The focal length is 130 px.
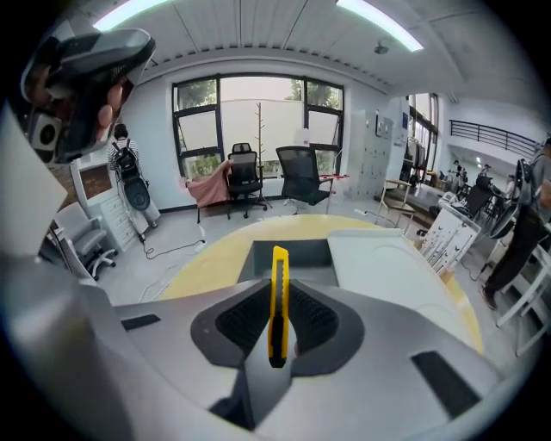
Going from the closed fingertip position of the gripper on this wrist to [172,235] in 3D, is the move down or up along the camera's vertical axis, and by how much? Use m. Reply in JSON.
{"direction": "down", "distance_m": 0.219}

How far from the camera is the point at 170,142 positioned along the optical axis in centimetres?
190.4

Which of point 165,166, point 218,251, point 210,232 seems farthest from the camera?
point 165,166

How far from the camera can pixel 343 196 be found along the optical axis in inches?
101.48

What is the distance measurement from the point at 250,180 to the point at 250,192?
0.520 meters

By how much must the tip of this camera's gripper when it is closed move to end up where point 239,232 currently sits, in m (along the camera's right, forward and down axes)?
(-0.090, 0.219, -0.012)

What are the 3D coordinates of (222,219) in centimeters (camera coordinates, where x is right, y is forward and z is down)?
(-89.1, 200.9, 3.4)

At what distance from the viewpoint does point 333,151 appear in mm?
2801

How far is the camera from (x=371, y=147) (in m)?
2.086

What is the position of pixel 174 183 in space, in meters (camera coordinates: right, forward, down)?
(-2.113, 2.211, -0.679)

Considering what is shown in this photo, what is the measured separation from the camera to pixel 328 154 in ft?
9.298

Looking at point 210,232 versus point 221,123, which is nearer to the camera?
point 210,232

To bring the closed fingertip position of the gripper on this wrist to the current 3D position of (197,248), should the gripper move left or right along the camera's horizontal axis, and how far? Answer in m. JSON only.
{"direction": "left", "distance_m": 0.944}

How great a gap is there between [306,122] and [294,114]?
1.021 feet

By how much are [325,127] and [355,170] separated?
3.934 feet

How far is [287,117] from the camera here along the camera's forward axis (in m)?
2.295

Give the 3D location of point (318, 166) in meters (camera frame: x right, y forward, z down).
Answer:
(0.988, 2.933, -1.211)

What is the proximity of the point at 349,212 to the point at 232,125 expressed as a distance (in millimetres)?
2751

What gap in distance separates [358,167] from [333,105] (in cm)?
157.1

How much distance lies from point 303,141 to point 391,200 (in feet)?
5.376

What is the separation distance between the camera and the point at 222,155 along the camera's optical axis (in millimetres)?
2384

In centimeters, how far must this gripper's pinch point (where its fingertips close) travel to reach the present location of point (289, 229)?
26.3

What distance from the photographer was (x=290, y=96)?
6.867 feet

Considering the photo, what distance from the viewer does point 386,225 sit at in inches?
65.92

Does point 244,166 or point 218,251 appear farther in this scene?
point 244,166

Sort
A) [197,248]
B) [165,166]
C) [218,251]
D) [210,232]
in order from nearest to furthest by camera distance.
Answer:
1. [218,251]
2. [197,248]
3. [210,232]
4. [165,166]

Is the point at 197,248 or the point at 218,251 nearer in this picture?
the point at 218,251
